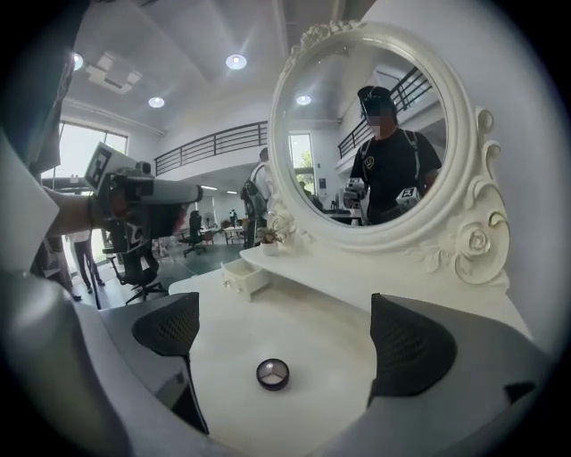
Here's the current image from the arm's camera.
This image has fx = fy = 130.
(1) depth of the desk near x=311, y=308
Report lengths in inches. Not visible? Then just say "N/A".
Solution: 11.8
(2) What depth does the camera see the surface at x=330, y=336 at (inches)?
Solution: 8.4
